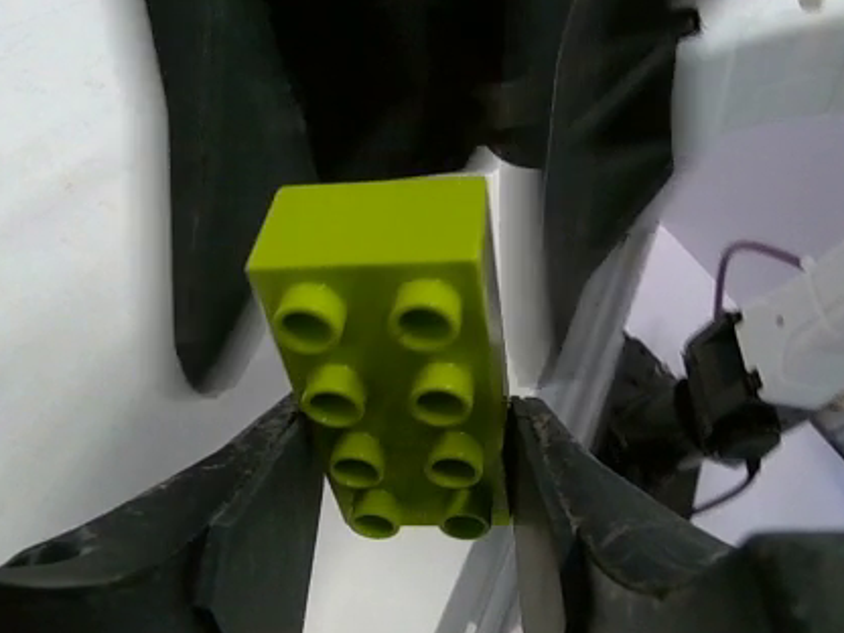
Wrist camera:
- What gripper opening do I need for the green brick? Measure in centimeters.
- approximately 3.3 cm
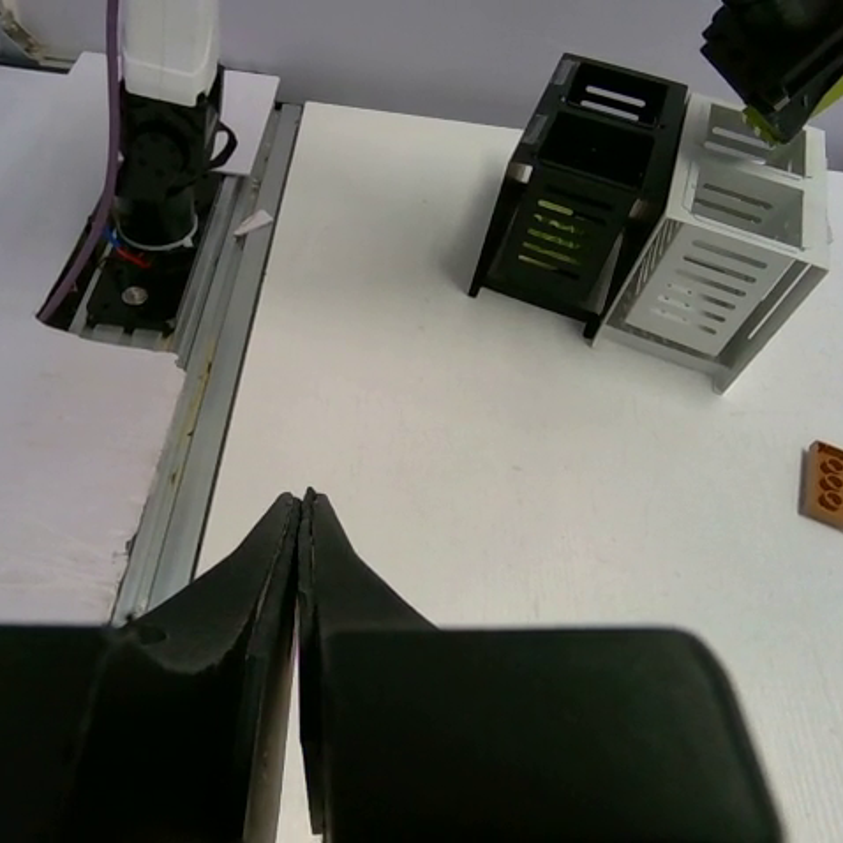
- What gripper opening do I need for the black container @ 584,193? Measure in centimeters.
- approximately 11.0 cm
